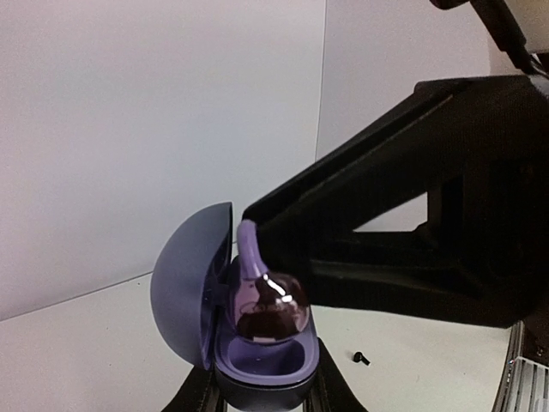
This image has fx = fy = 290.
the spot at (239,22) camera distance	0.60 meters
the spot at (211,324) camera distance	0.07 meters
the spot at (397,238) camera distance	0.09 meters
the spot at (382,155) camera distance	0.05 meters
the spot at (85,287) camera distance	0.54 meters
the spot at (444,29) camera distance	0.55 meters
